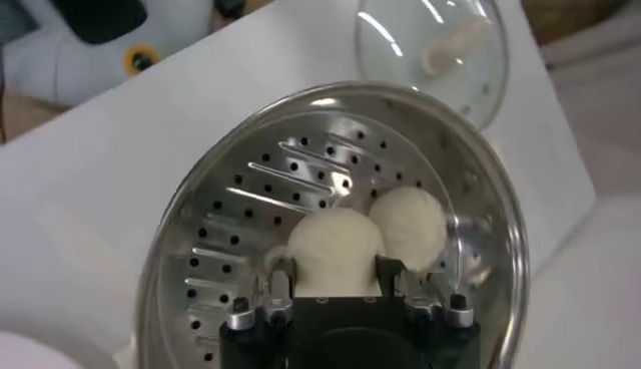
camera range gap the spot at pixel column 385, row 181 over the held bun at column 336, row 251: 3 in.
the spot at pixel column 440, row 231 range from camera: 11 in.
nearest pick (the spot at pixel column 606, row 236, the spot at pixel column 9, row 181): The spot at pixel column 9, row 181.
more distant of the spot at pixel column 14, row 176 / the spot at pixel column 415, row 336: The spot at pixel column 14, row 176.
the spot at pixel column 4, row 239 range from camera: 13 in.
